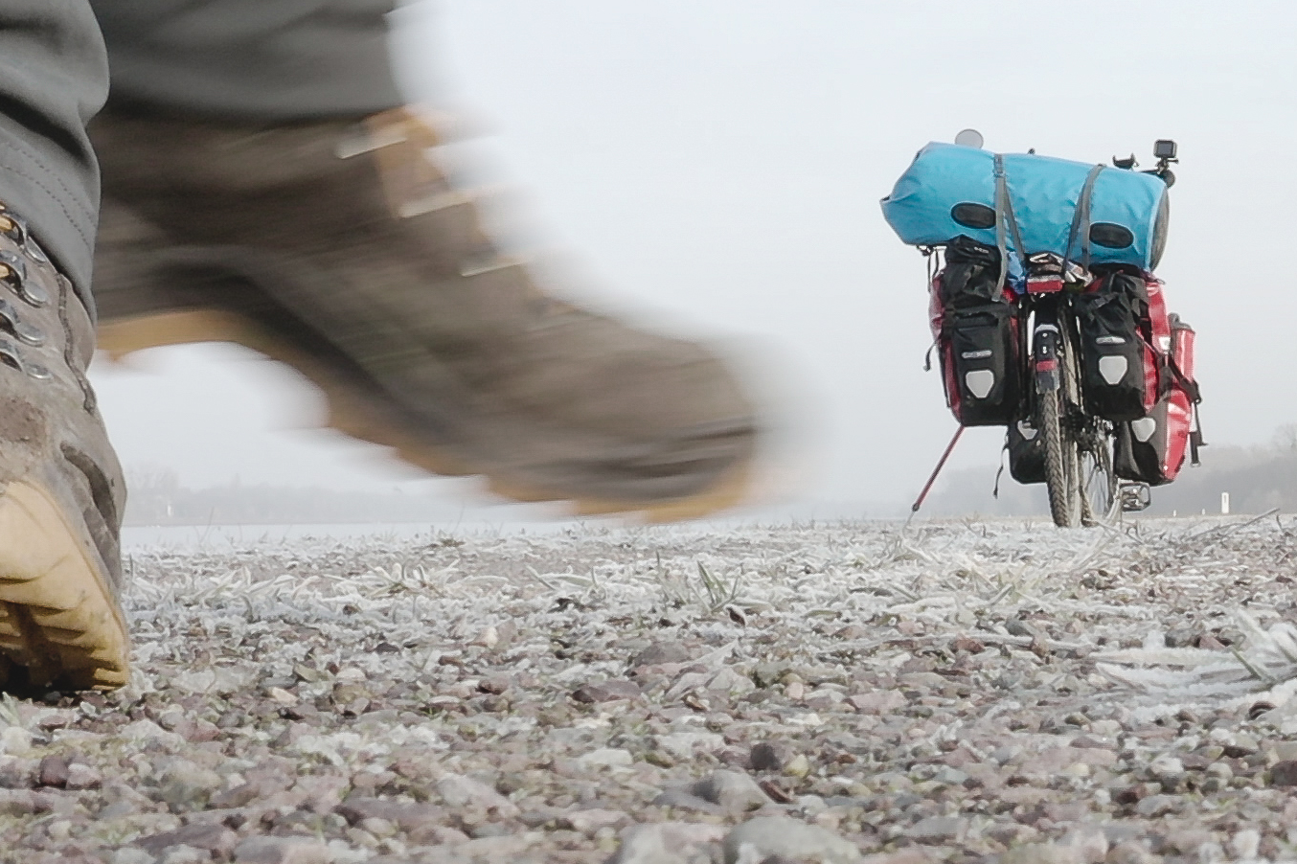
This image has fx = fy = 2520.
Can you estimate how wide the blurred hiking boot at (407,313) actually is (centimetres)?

9.2 cm

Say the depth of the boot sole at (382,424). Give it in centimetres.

91.9 cm

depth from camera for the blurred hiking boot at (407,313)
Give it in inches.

34.4 in

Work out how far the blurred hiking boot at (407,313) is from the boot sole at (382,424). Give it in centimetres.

6.1 cm

